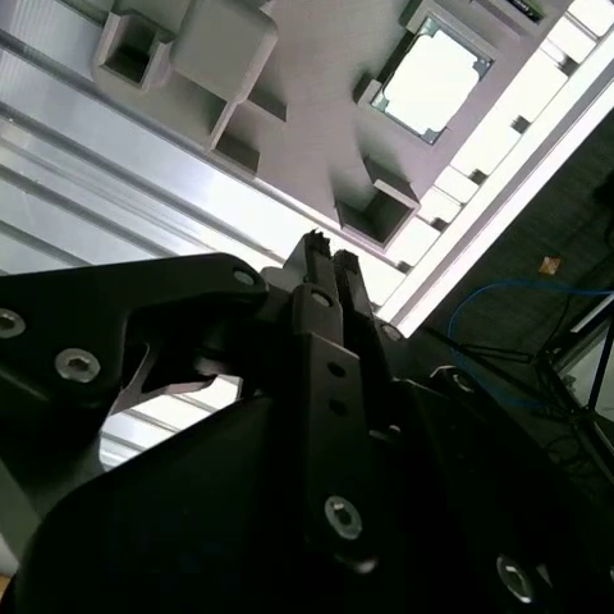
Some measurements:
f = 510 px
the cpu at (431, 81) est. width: 4.4 cm.
